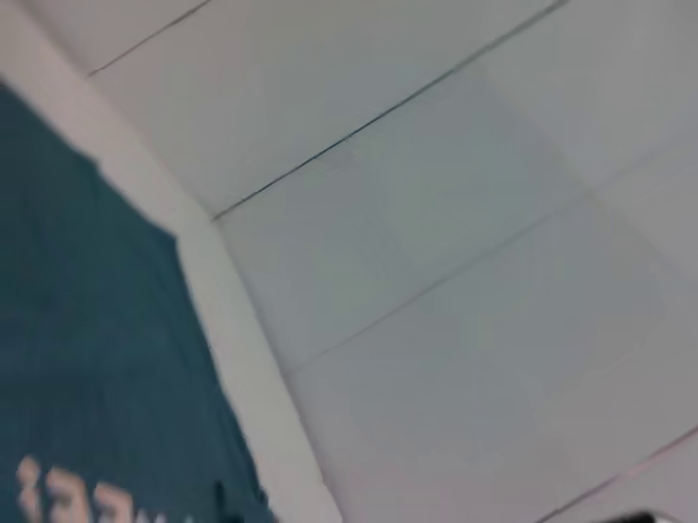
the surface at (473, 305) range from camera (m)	1.058
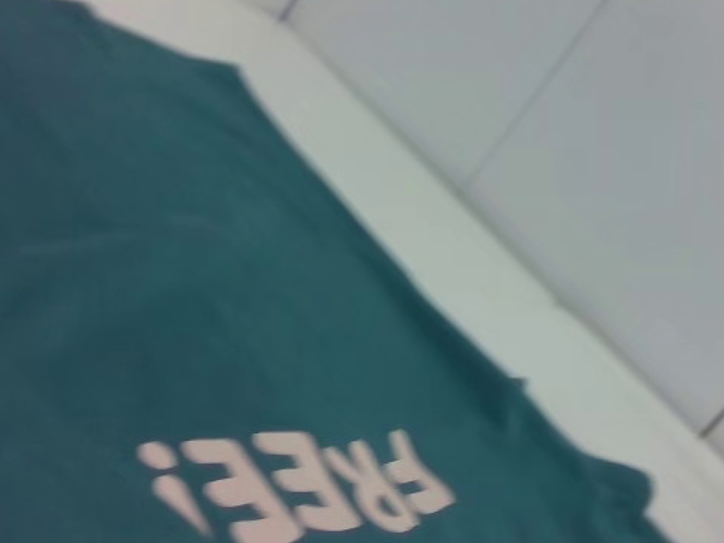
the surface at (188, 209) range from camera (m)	0.548
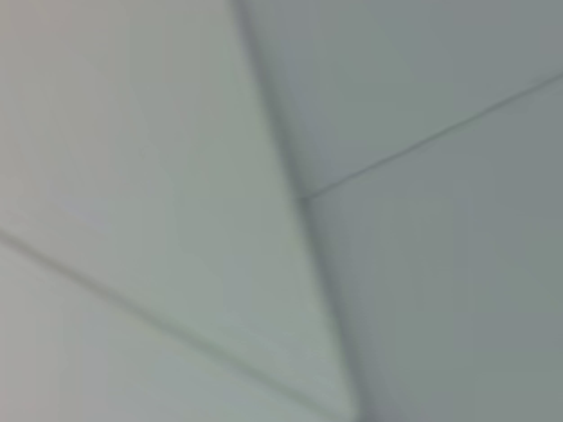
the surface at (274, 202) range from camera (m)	0.784
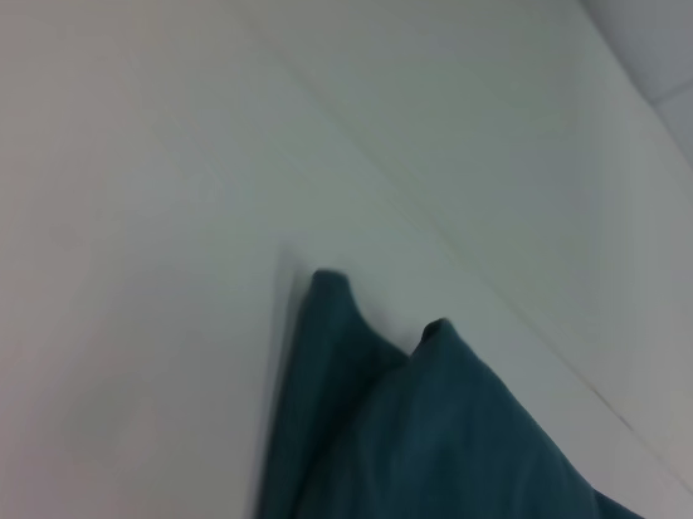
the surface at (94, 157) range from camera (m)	0.224
